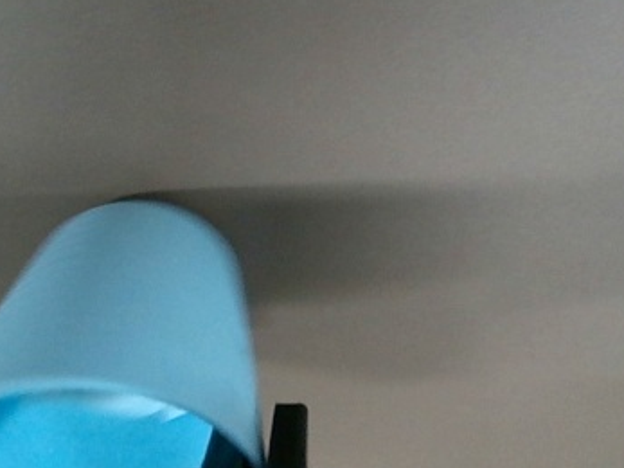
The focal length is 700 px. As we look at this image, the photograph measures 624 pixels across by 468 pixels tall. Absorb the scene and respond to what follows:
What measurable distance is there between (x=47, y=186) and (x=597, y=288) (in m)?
0.162

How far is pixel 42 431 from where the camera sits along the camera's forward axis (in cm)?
19.1

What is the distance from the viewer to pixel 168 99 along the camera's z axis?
0.176 m

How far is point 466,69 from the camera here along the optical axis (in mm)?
170

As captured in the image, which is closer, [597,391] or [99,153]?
[99,153]

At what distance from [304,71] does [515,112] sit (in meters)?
0.055

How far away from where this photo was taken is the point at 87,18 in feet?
0.538

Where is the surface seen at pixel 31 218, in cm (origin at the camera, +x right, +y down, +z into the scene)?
(-8.0, -0.4, 19.7)

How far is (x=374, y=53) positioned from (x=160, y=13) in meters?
0.053

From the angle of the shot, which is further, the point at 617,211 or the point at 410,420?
the point at 410,420

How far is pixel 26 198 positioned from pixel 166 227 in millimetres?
44

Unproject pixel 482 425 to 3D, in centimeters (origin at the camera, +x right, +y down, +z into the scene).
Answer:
(5.8, 6.5, 24.3)

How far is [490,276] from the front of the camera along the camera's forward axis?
207 mm

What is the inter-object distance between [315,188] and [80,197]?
0.215ft

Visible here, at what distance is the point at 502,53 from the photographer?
168 mm

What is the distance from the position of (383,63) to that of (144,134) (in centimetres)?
6.5

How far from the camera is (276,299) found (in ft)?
0.697

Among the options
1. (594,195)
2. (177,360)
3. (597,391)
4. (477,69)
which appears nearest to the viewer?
(177,360)

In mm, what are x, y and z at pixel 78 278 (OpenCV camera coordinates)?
(-53, 10, 158)

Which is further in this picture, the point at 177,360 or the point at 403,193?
the point at 403,193

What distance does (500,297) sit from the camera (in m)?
0.211

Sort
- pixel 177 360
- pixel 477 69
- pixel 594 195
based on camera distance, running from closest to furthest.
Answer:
pixel 177 360 → pixel 477 69 → pixel 594 195

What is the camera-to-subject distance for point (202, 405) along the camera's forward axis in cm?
13.5
